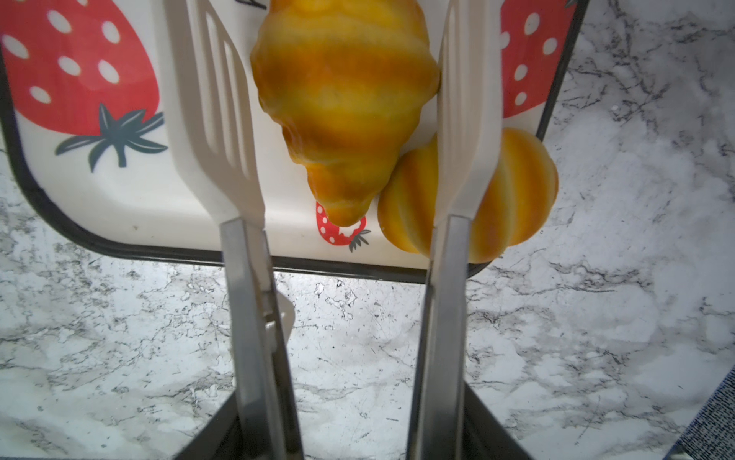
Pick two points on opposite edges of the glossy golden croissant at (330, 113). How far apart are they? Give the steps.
True size ≈ 6.6 cm
Edge pixels: (267, 113), (420, 113)
Apparent size = 420 − 267 = 153 px
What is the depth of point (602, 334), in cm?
22.2
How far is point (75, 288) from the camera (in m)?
0.16
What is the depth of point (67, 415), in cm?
18.7
